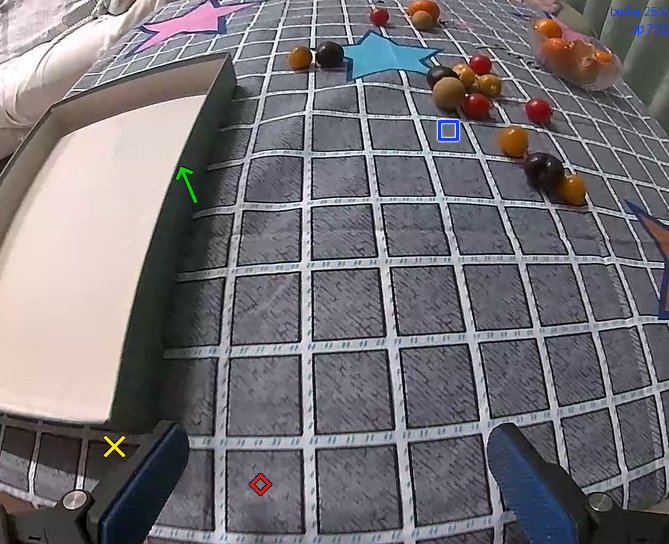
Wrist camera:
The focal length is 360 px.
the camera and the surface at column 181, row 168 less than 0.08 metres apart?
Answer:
no
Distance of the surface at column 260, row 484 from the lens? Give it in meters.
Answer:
approx. 0.128 metres
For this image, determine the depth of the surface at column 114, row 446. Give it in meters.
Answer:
approx. 0.134 metres
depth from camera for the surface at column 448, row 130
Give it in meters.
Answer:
approx. 0.241 metres
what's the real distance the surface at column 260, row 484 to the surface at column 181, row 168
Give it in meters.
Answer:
approx. 0.165 metres
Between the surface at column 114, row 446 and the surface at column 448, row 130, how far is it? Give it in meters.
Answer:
approx. 0.286 metres
